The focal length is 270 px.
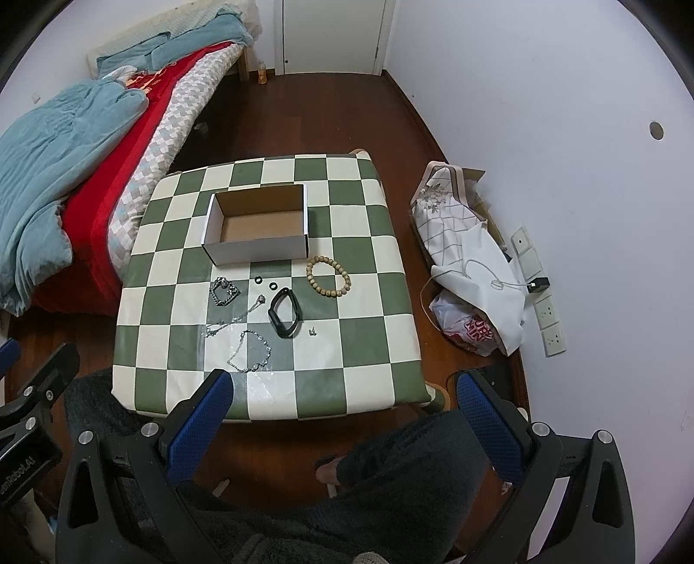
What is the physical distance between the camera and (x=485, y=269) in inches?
30.23

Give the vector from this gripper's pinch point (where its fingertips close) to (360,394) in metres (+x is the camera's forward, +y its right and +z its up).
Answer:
(0.262, 0.022, -0.116)

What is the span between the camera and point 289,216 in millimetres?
509

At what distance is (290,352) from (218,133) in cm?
155.4

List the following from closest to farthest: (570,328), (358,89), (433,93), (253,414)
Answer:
(253,414), (570,328), (433,93), (358,89)

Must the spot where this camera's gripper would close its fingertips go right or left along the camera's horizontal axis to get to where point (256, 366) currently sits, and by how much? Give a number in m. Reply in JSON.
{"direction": "left", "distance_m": 0.140}

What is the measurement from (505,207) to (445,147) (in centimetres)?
57.5

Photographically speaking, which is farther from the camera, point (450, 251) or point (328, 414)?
point (450, 251)

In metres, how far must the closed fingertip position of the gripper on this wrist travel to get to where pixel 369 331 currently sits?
0.307

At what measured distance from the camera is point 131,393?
341 mm

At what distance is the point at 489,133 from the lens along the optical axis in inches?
32.28

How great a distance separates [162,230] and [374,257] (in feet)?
1.515

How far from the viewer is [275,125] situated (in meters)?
1.342

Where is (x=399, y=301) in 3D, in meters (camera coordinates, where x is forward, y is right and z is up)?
(0.459, 0.095, -0.012)

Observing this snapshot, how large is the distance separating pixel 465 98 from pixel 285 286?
119.2 centimetres

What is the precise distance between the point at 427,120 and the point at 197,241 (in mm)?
1496

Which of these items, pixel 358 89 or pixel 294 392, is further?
pixel 358 89

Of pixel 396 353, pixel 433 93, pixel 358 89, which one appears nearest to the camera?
pixel 396 353

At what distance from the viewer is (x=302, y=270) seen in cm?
46.5

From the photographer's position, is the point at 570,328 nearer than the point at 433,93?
Yes

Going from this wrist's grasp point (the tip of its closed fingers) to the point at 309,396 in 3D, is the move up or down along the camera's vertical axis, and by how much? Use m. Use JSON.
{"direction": "down", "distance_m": 0.117}

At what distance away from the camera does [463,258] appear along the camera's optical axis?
79.5 centimetres

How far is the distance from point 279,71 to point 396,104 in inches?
42.76

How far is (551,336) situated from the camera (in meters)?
0.656

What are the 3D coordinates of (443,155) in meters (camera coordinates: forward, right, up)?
(1.226, 0.526, 0.744)

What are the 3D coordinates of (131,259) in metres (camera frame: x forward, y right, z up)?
(0.441, -0.464, 0.077)

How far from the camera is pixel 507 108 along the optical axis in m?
0.667
